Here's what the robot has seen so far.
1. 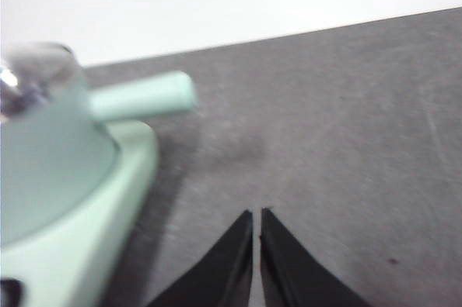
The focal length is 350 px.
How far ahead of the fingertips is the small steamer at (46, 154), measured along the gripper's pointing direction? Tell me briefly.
Something like 116 mm.
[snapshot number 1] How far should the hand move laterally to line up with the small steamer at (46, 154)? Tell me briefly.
About 143 mm left, I think.
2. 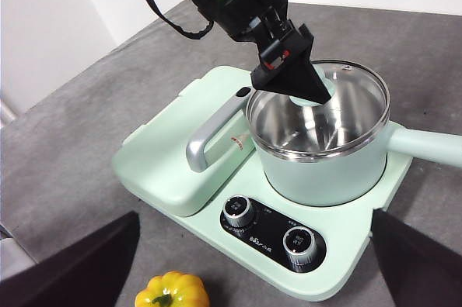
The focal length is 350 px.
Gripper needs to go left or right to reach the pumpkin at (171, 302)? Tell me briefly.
Should be left.
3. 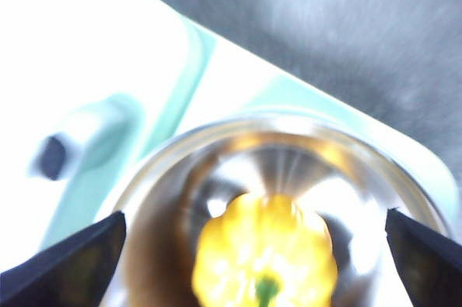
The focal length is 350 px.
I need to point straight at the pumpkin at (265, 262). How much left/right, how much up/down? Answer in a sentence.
Translate 4 mm right and 48 mm down.
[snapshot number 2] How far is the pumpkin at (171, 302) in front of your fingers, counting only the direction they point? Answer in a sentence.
It's 179 mm.
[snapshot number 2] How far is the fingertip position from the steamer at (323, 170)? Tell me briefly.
My estimate: 240 mm.
